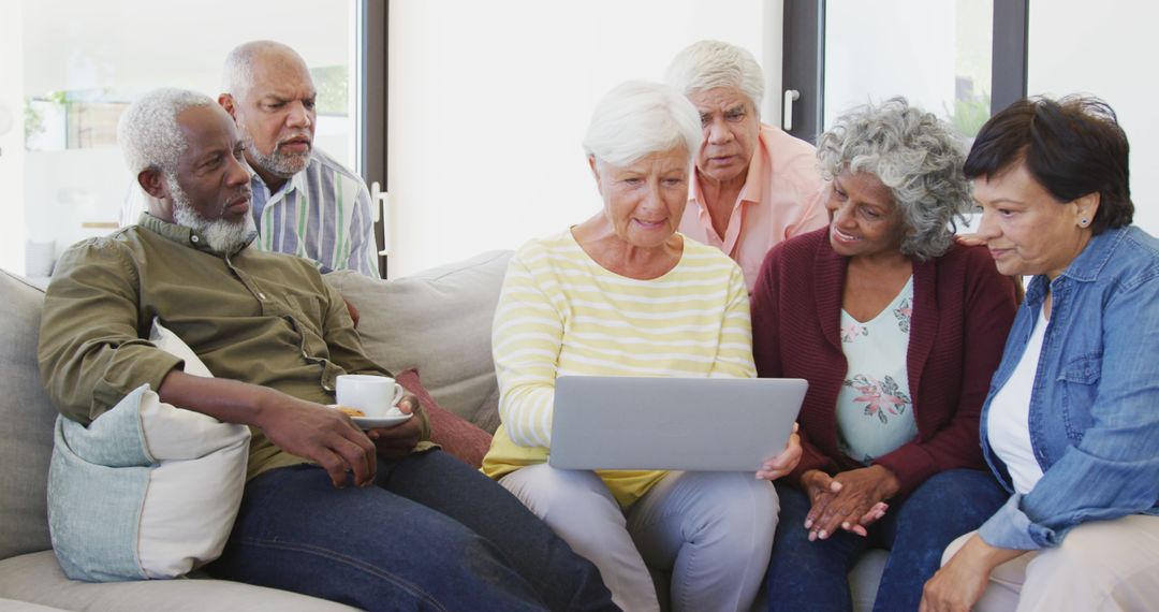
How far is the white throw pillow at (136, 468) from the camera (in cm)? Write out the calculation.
Endpoints: (156, 320), (156, 580)
Actual size ≈ 37.5 cm
Apparent size = 580 - 320 = 260 px
Focal length ≈ 1130 px
Distance = focal length · actual size / apparent size = 1130 · 37.5 / 260 = 163.0 cm
